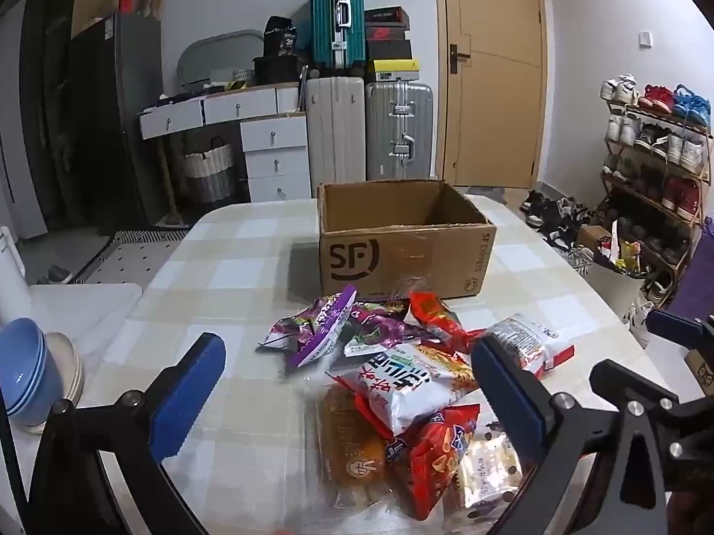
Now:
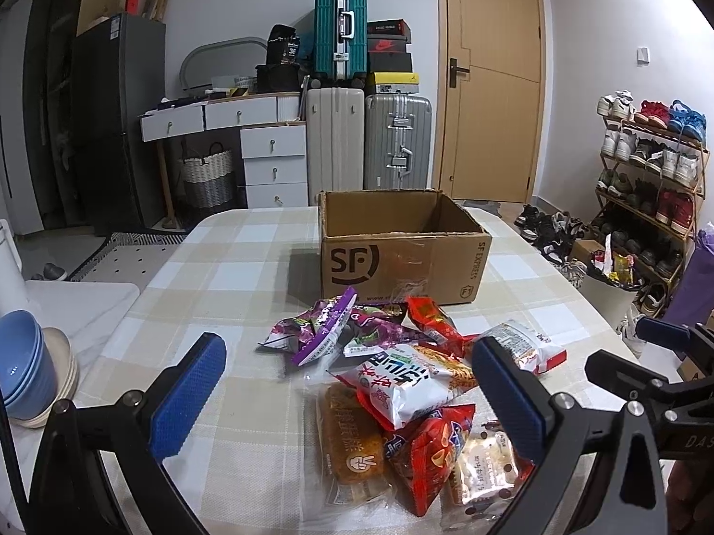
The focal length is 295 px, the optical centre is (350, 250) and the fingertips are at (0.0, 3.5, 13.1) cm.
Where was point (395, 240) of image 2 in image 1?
[396, 233]
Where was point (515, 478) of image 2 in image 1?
[519, 480]
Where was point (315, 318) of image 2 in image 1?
[315, 317]
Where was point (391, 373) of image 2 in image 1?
[391, 376]
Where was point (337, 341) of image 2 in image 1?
[337, 339]
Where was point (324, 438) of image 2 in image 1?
[323, 442]
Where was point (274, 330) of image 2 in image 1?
[273, 330]
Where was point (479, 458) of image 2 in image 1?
[483, 460]
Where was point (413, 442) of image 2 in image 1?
[413, 450]
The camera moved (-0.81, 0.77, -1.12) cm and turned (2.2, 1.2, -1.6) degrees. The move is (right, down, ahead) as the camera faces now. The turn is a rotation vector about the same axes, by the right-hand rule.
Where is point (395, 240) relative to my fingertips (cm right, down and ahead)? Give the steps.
Match in image 1: (396, 233)
Lens distortion: small
Without the rotation = (396, 233) rotated by (-2.2, -1.2, 1.6) degrees = (390, 246)
Parallax in y = 246 - 240 = 6 px, too small to triangulate
Estimated depth ≈ 34.5 cm
Right of the camera = (x - centre x) · depth / focal length = (395 - 350) · 34.5 / 295 = 5.3 cm
Down from the camera = (y - centre y) · depth / focal length = (240 - 250) · 34.5 / 295 = -1.2 cm
From the fingertips = (right, down, depth) - fingertips = (5.3, -1.2, 34.5) - (0.0, 3.5, 13.1) = (5.3, -4.7, 21.4) cm
Between the fingers? no
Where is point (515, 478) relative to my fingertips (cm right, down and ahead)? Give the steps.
Match in image 1: (519, 480)
Lens distortion: too large to triangulate
Estimated depth ≈ 15.3 cm
Right of the camera ≈ 13.2 cm
Down from the camera ≈ 18.2 cm
From the fingertips = (right, down, depth) - fingertips = (13.2, 18.2, 15.3) - (0.0, 3.5, 13.1) = (13.2, 14.7, 2.2) cm
Between the fingers? no
